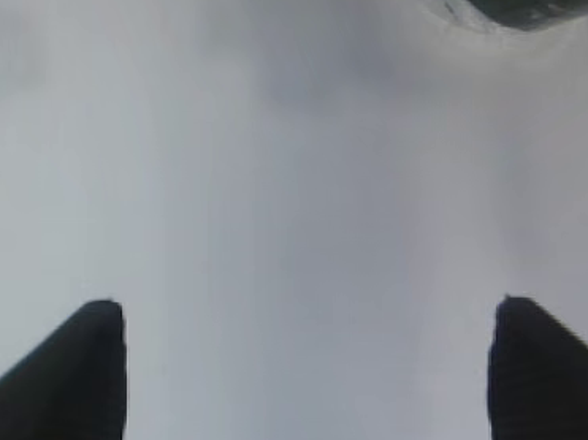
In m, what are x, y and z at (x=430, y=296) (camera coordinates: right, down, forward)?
(0.051, 0.029, 0.297)

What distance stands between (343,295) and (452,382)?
0.06 m

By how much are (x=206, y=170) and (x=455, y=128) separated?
0.316 ft

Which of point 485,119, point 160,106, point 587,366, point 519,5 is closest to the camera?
point 587,366

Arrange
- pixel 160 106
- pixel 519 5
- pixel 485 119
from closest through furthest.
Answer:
pixel 519 5 < pixel 160 106 < pixel 485 119

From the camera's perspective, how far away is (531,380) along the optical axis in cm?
10.3

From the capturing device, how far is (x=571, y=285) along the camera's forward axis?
310 millimetres

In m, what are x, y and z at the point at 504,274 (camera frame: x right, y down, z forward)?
(0.081, 0.021, 0.304)

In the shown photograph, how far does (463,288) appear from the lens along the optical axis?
0.986 feet

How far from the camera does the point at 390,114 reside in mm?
289

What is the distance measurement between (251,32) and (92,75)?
58 millimetres

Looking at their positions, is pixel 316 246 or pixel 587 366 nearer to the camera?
pixel 587 366

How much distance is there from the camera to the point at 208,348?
0.919ft

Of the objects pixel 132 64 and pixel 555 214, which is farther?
pixel 555 214

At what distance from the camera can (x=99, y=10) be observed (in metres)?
0.26

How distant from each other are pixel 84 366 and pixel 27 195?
176 millimetres

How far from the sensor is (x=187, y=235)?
276 millimetres

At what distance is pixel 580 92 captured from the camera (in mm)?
306

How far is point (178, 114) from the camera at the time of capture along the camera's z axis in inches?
10.69

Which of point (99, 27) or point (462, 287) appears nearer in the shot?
point (99, 27)

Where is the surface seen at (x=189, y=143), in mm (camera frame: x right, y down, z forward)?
(-37, -27, 273)

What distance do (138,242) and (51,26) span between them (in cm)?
8.0
